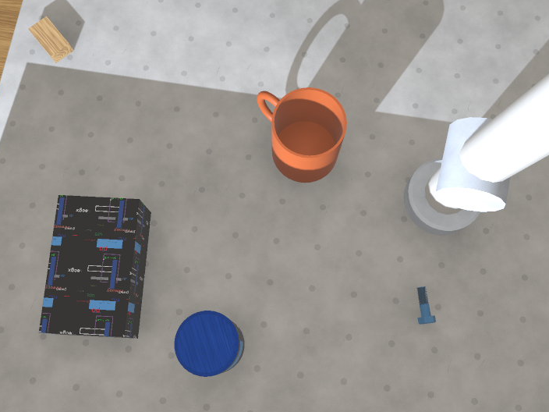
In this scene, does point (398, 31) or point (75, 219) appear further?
point (398, 31)

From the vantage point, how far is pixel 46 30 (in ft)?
2.595

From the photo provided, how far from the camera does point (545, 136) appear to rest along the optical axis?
0.458m

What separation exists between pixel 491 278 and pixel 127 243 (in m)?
0.447

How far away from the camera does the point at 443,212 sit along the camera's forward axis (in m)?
0.710

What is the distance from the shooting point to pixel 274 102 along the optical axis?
0.696m

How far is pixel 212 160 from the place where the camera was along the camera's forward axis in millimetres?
768

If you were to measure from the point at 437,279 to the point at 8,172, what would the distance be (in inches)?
22.34

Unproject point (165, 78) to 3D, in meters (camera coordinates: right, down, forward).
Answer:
(-0.147, -0.172, 0.796)

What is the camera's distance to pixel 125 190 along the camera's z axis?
758 mm

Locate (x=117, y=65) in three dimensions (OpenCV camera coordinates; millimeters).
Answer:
(-213, -190, 801)

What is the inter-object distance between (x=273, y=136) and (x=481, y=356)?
14.41 inches

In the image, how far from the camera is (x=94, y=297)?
65.6cm

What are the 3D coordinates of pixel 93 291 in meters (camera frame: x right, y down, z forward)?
(-0.202, 0.096, 0.658)

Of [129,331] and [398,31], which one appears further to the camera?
[398,31]

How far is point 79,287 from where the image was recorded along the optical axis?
659 mm

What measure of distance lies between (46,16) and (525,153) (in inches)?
25.08

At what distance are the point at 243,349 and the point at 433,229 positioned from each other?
0.900 ft

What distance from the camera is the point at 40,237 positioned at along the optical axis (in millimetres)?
743

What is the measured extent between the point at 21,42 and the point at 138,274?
1.226 ft
